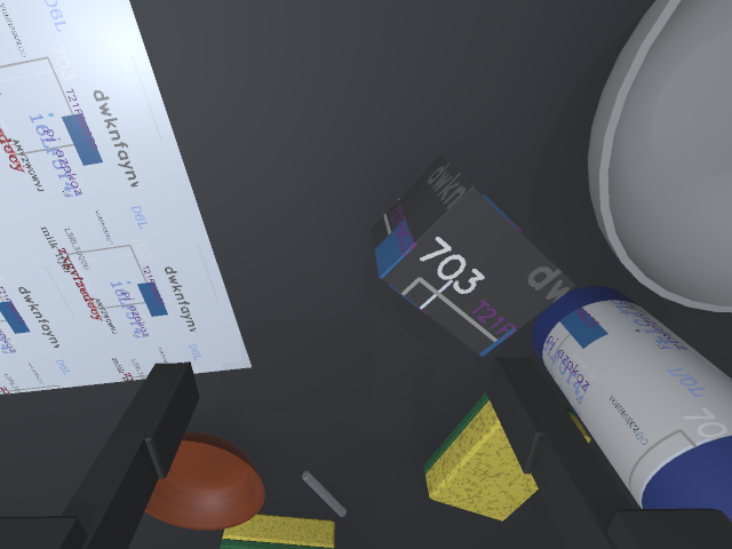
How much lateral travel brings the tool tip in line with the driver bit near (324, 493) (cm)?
left by 1.1
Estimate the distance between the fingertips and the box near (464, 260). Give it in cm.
6.6
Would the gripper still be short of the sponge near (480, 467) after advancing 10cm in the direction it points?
no
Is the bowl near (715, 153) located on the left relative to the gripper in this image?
no
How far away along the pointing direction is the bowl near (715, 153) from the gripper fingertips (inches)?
3.5
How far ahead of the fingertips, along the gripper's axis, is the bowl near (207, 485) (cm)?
9.4
